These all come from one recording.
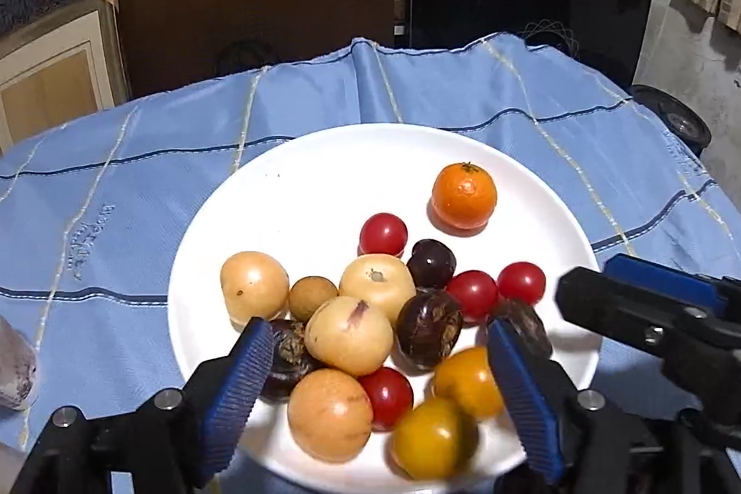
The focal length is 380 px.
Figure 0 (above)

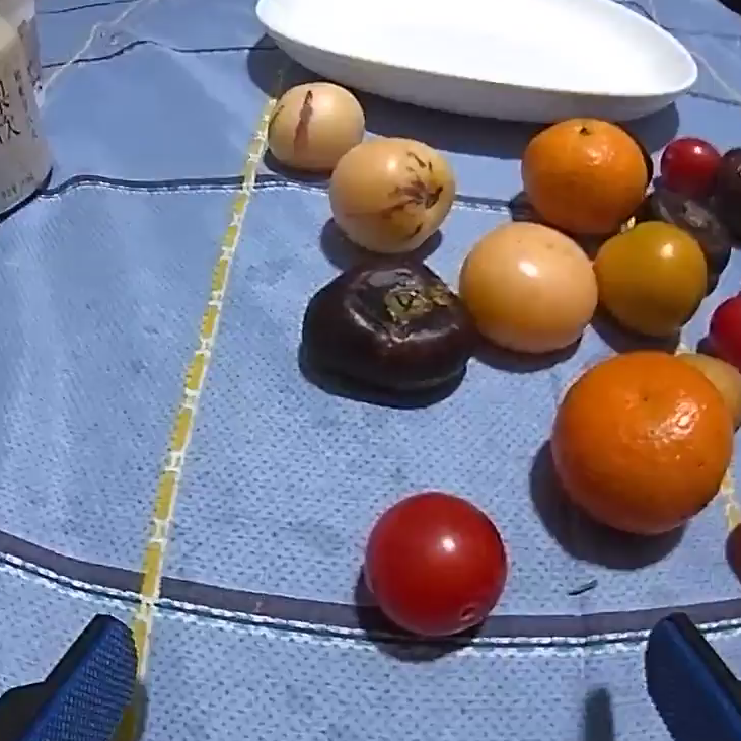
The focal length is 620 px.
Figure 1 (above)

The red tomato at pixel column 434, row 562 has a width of 0.031 m.
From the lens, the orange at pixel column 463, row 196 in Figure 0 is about 0.241 m away.
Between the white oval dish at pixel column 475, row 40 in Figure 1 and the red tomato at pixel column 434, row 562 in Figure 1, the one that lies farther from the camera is the white oval dish.
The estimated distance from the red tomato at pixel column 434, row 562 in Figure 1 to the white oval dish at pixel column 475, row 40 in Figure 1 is 0.352 m.
